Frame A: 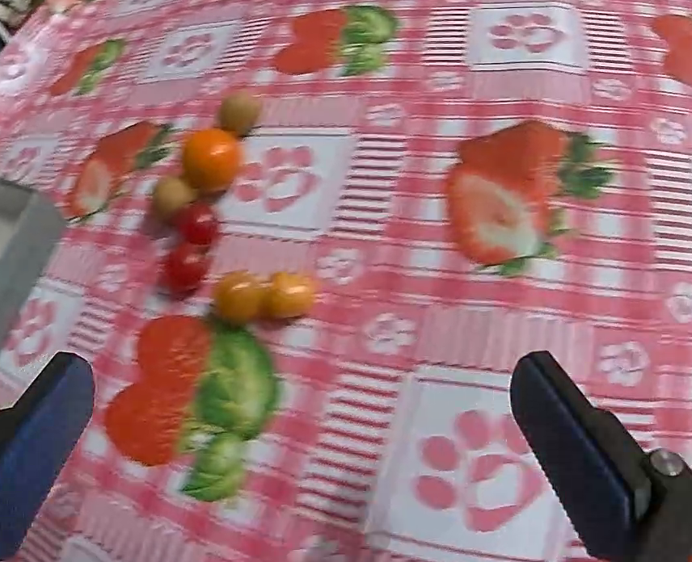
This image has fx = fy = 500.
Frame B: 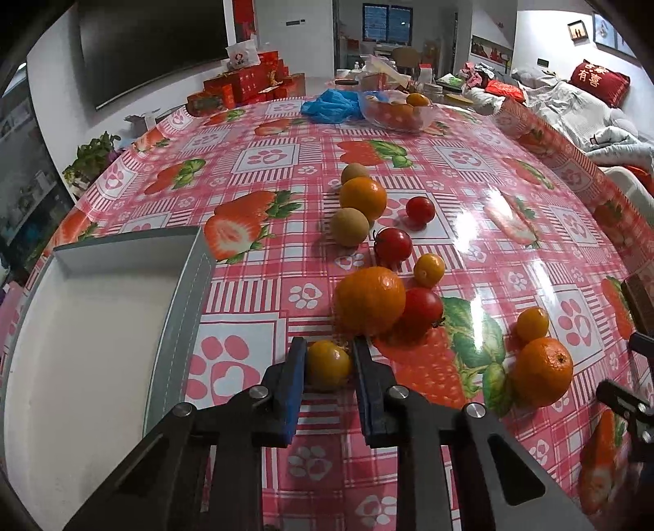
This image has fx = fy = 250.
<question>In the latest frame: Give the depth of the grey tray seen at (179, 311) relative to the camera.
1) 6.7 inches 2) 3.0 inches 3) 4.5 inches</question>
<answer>3</answer>
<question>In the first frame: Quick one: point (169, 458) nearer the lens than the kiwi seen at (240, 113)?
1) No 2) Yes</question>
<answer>2</answer>
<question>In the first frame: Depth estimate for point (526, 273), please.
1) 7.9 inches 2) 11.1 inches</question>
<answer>1</answer>
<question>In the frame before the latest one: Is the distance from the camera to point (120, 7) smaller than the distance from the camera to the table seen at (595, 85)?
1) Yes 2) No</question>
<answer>2</answer>
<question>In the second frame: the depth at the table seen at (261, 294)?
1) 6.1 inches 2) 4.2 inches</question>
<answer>1</answer>
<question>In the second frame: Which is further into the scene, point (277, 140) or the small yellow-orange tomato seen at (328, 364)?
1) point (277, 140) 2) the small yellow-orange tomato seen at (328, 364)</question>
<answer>1</answer>
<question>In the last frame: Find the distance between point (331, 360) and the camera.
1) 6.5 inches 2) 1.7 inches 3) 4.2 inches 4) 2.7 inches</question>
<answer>3</answer>
